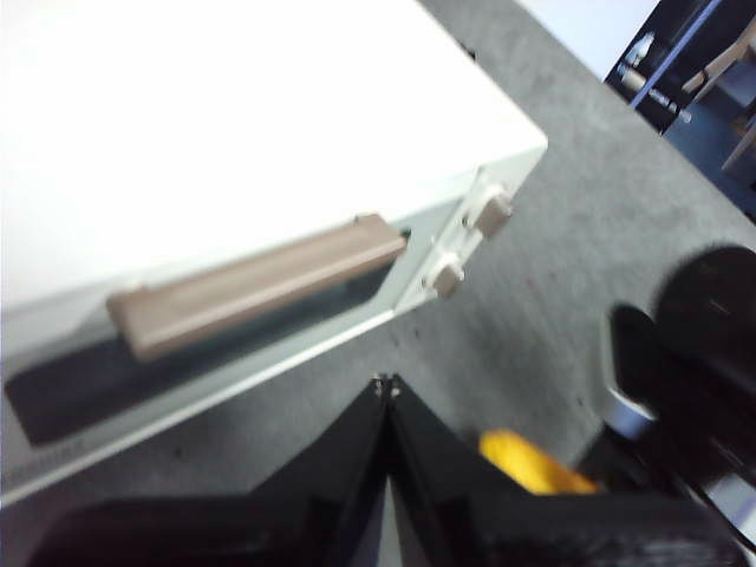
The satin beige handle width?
Approximately 2.6cm.
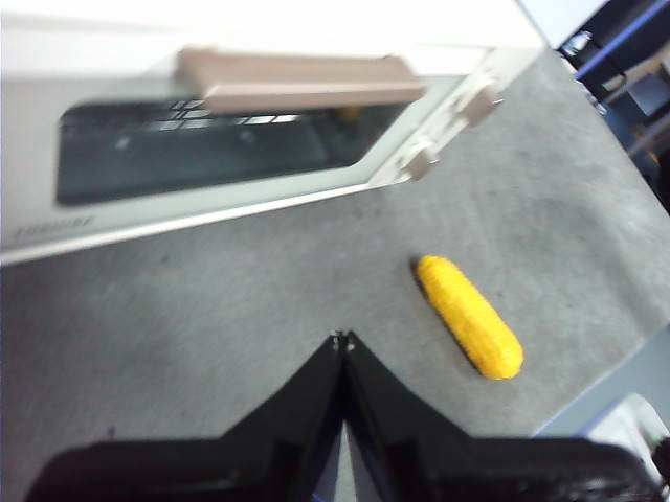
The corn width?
Approximately 4.4cm.
